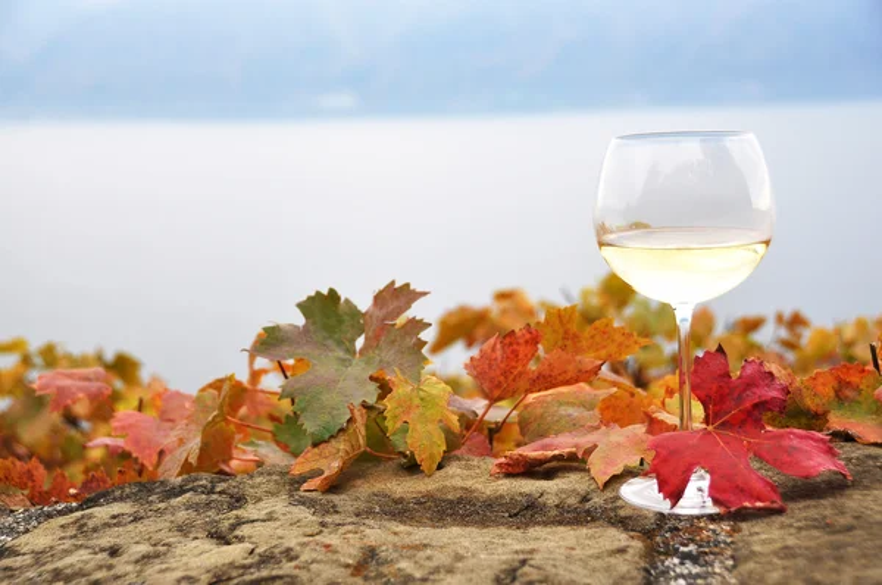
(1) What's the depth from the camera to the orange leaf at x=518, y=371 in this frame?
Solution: Roughly 92.7 cm.
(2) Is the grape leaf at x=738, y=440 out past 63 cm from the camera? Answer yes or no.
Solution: Yes.
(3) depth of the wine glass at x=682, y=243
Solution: I'd say 86.0 cm.
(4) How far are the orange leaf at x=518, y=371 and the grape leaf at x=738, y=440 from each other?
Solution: It comes to 15.5 cm.
